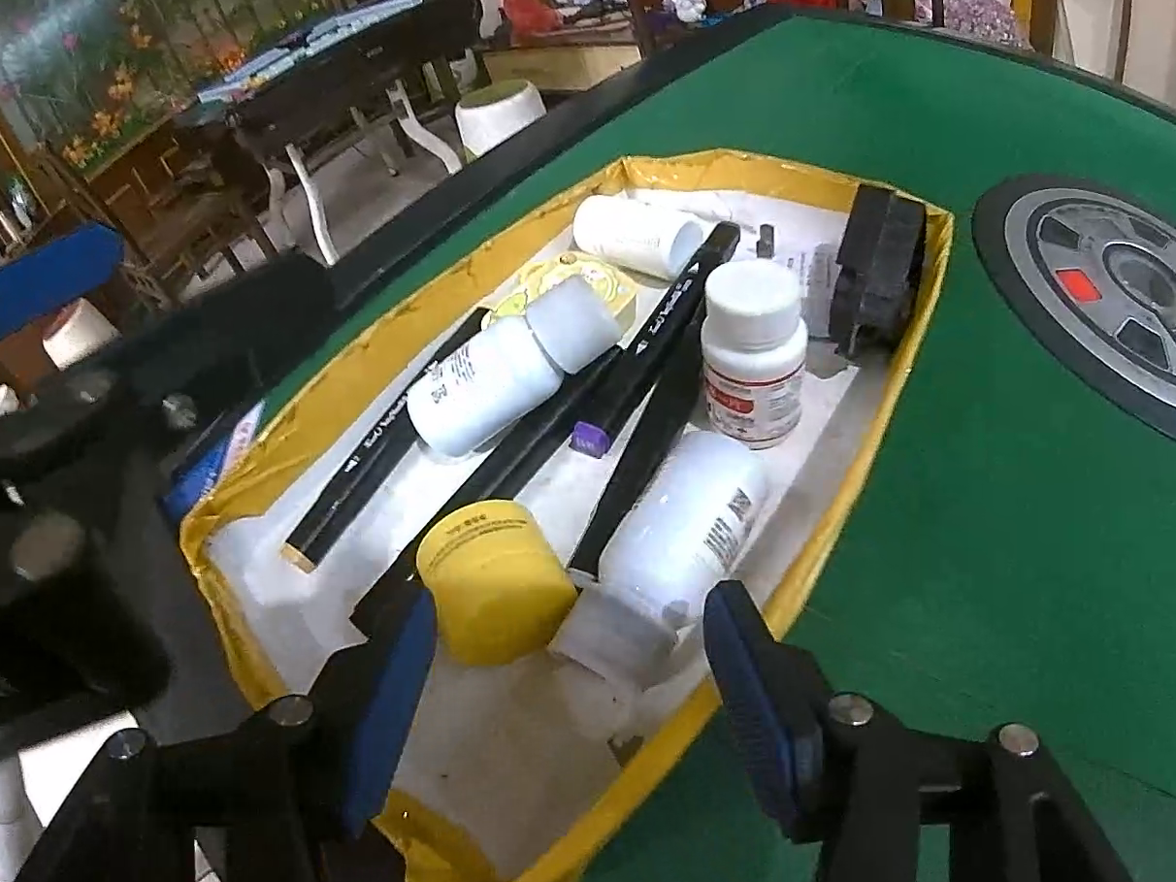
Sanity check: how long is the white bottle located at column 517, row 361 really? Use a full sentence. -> The physical length of the white bottle located at column 517, row 361 comes to roughly 8.2 cm.
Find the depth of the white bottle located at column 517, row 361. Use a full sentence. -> The white bottle located at column 517, row 361 sits 20.5 cm from the camera.
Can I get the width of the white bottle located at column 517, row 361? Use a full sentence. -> A gripper closing on the white bottle located at column 517, row 361 needs an opening of about 3.3 cm.
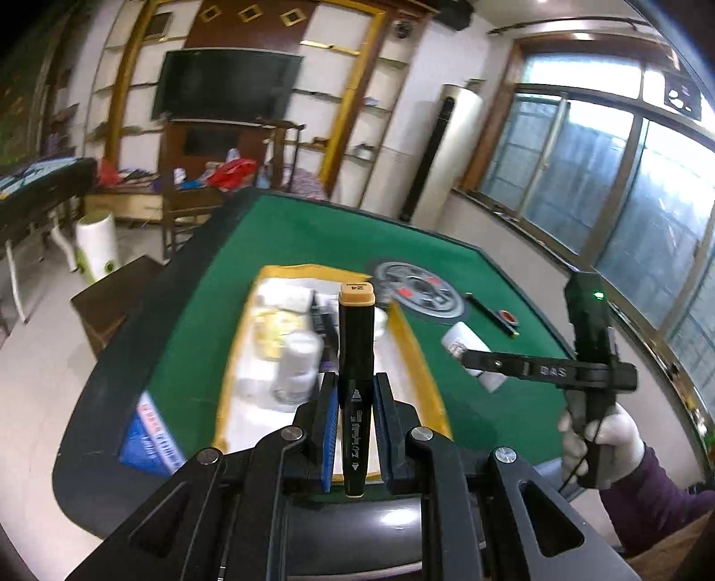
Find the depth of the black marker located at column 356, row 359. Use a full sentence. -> The black marker located at column 356, row 359 sits 10.1 cm from the camera.
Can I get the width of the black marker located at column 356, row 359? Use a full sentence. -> A gripper closing on the black marker located at column 356, row 359 needs an opening of about 1.3 cm.
